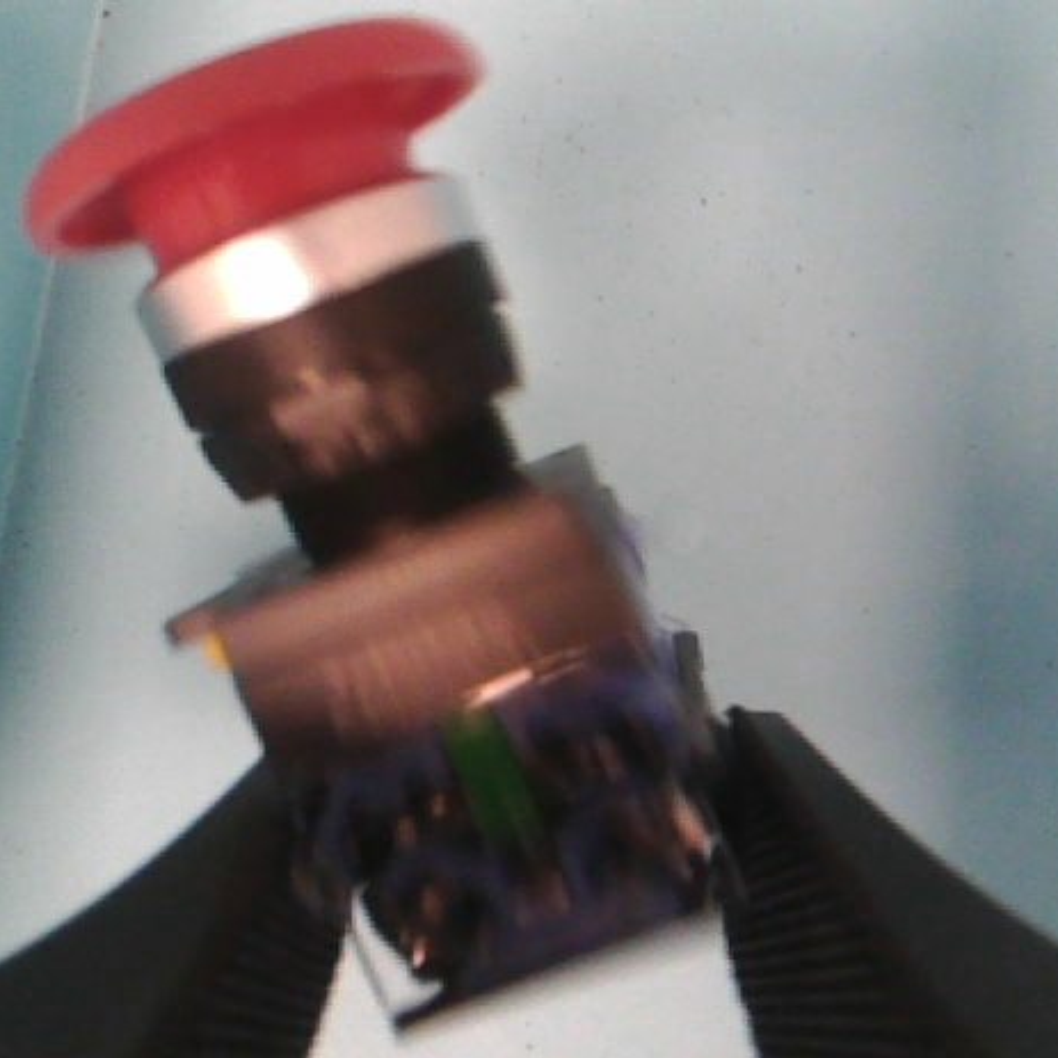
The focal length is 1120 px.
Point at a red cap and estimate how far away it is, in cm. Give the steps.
Pixel: (302, 119)
Edge pixels: (29, 227), (473, 57)
Size in the image = sqrt((473 - 29)**2 + (227 - 57)**2) = 475 px
True size ~ 4.1 cm
Distance from the camera = focal length * true size / size in the image = 1120 * 4.1 / 475 = 9.7 cm
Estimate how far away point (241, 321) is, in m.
0.091
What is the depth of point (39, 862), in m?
0.185
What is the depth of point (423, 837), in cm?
9.1
